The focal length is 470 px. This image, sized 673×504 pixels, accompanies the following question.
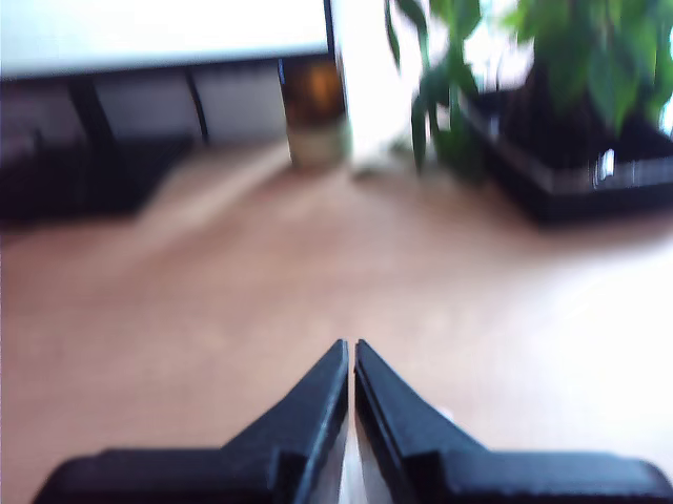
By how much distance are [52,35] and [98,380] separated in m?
0.276

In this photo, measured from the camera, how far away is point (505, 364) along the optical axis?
0.245 m

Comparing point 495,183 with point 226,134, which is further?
point 226,134

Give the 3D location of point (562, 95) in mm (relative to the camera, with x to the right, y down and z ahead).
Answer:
(164, -120, 359)

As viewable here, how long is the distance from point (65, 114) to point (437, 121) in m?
0.415

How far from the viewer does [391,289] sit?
11.90 inches

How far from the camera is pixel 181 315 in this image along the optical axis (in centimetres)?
30.2

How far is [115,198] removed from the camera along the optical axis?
432 millimetres

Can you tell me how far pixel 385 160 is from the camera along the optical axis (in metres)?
0.462

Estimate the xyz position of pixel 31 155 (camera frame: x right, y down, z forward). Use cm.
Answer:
(-35.5, -11.2, 54.2)

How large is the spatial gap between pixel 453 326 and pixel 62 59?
36.3 centimetres

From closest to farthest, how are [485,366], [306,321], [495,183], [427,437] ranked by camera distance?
[427,437] < [485,366] < [306,321] < [495,183]

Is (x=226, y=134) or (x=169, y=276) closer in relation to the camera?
(x=169, y=276)

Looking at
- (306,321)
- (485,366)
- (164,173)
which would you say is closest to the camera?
(485,366)

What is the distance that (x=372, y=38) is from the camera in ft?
1.676

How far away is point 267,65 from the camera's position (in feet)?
1.233

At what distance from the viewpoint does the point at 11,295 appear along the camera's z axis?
33.7cm

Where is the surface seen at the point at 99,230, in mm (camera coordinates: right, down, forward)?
(-205, -20, 401)

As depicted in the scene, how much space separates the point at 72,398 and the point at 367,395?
220mm

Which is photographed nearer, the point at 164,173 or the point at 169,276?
the point at 169,276

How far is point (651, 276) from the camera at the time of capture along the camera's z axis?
0.290m

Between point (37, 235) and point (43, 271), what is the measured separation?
2.52 inches

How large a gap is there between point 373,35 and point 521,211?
26.8cm
